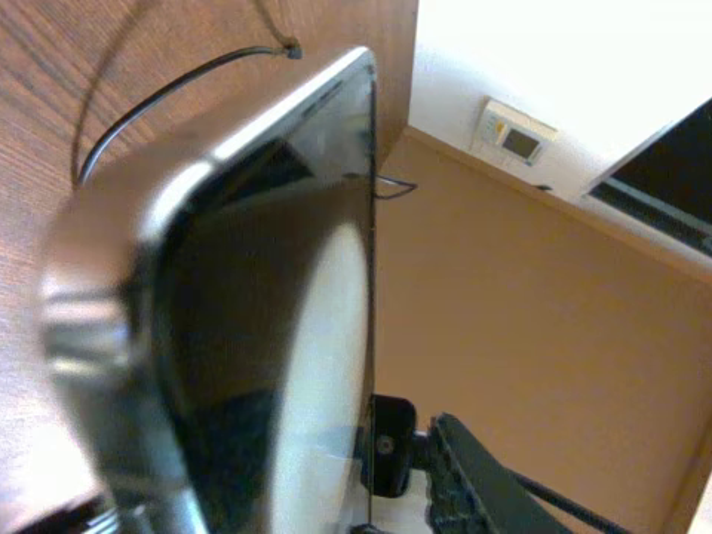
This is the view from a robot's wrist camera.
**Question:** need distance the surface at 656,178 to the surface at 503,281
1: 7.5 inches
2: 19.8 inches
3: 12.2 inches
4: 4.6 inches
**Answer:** 3

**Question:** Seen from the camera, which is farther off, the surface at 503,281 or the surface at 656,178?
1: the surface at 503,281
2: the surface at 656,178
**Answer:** 1

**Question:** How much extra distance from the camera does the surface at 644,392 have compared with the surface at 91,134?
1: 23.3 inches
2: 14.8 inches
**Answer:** 1

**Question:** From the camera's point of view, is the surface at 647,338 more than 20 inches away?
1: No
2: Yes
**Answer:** 2

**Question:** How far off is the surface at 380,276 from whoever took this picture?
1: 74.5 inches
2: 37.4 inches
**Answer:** 2

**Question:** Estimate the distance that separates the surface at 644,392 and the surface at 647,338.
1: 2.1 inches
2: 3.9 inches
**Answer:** 2

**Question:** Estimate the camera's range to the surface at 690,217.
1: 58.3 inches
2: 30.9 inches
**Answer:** 2

